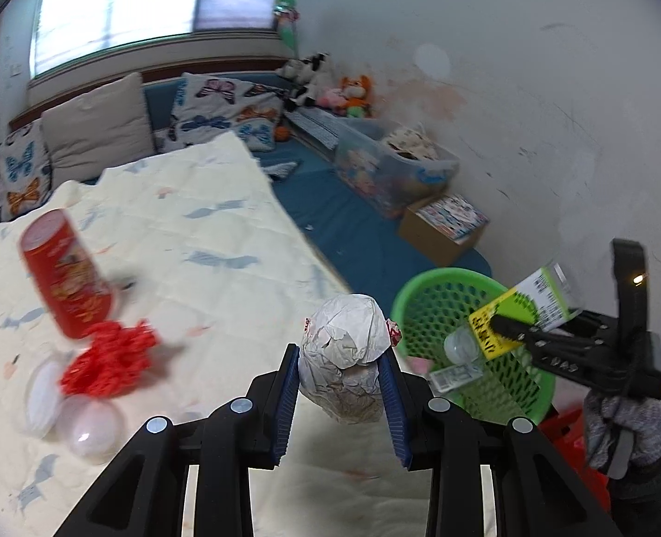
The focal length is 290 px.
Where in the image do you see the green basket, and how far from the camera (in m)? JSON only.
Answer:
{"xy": [435, 290], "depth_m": 0.421}

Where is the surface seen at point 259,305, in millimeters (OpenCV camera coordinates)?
(-69, 36, 271)

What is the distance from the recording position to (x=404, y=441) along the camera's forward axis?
0.066 m

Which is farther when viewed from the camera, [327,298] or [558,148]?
[558,148]

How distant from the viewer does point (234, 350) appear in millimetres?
232

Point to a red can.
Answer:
(67, 271)

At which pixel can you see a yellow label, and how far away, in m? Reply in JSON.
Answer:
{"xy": [518, 317], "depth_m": 0.212}

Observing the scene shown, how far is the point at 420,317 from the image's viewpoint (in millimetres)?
452

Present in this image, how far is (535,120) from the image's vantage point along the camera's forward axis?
0.633 metres

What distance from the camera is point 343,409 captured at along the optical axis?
119 millimetres

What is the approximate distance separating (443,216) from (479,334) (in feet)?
2.481

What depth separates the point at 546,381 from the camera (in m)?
0.294

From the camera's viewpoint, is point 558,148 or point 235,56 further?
point 235,56

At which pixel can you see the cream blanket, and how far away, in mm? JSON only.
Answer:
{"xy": [189, 224], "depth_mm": 340}

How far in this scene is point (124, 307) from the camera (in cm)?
23.6

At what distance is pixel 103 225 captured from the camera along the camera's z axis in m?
0.313

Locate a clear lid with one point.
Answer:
(92, 433)

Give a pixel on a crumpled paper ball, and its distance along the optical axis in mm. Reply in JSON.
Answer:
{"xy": [346, 359], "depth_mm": 111}

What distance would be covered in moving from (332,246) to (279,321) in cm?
58.3

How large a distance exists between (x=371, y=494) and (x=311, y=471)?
0.049 metres

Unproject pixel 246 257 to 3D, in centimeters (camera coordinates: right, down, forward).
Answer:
(-9.6, -1.3, 31.5)

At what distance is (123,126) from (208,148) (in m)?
1.019

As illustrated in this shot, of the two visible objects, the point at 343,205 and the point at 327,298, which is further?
the point at 343,205
